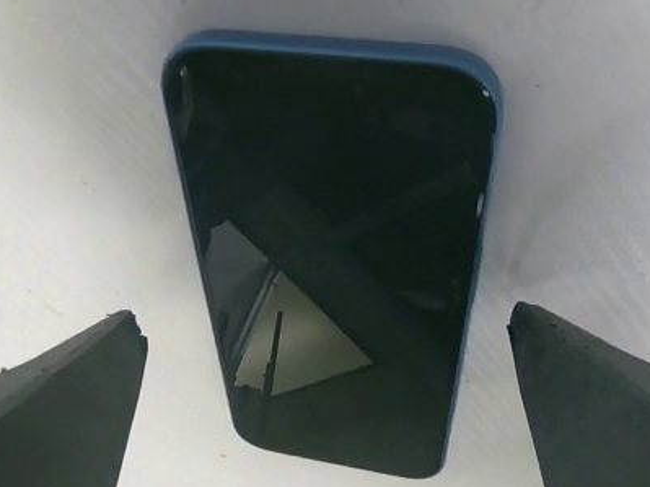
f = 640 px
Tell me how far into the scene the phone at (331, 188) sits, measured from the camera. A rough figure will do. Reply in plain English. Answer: It's roughly 14 centimetres from the lens.
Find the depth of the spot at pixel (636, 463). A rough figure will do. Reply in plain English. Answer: 9 centimetres, roughly.
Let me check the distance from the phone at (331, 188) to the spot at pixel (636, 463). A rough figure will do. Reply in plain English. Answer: My estimate is 8 centimetres.
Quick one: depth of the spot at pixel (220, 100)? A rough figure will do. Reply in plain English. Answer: Roughly 13 centimetres.
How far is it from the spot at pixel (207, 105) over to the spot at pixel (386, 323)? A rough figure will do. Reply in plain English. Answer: ~7 centimetres
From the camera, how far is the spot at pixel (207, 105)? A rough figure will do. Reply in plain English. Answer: The spot at pixel (207, 105) sits about 14 centimetres away.
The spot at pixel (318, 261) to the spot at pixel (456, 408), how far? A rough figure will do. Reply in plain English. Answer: Just about 7 centimetres.
